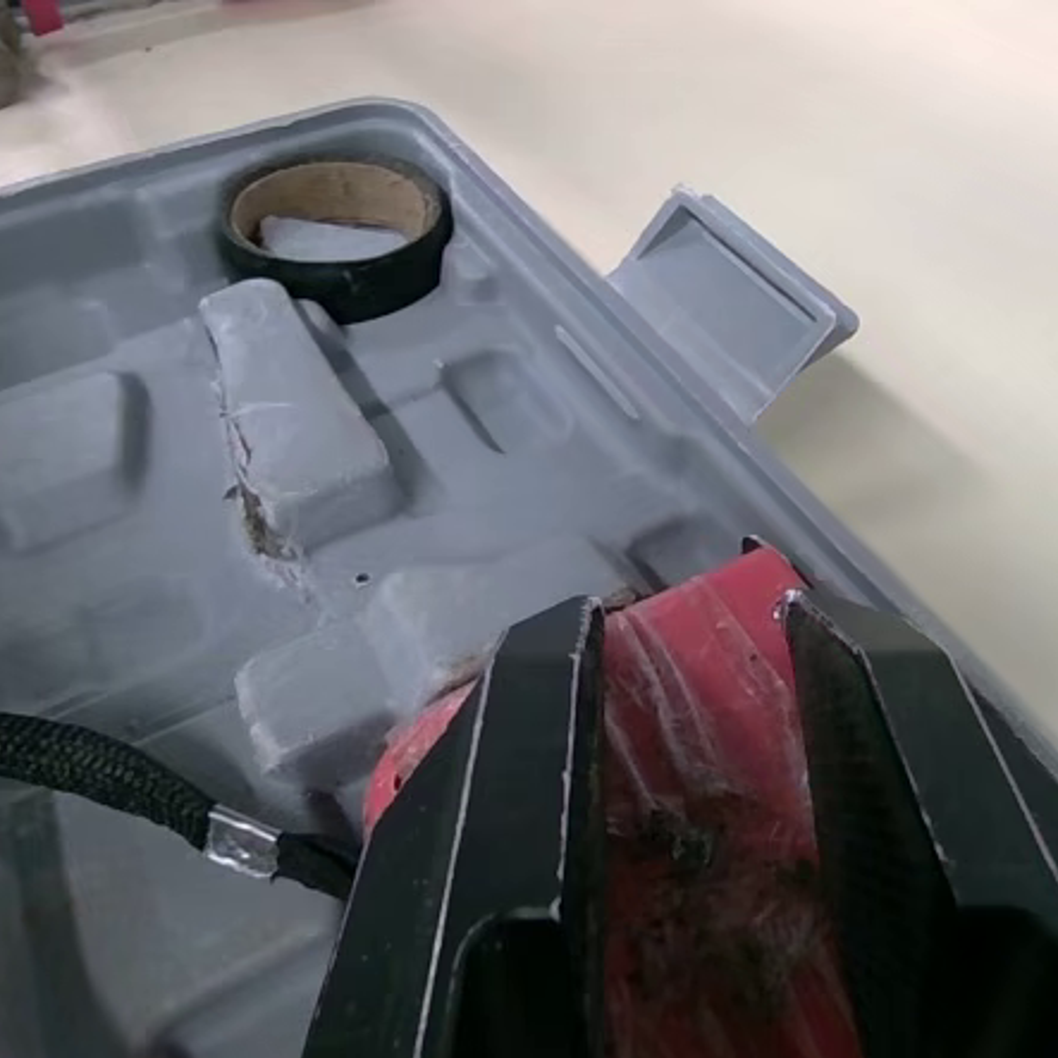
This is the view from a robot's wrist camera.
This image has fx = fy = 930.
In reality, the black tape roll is 38 mm wide.
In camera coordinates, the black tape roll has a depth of 172 mm.
